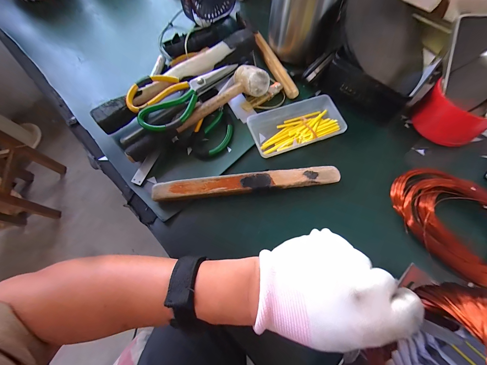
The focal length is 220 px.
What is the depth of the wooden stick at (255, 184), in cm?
33.5
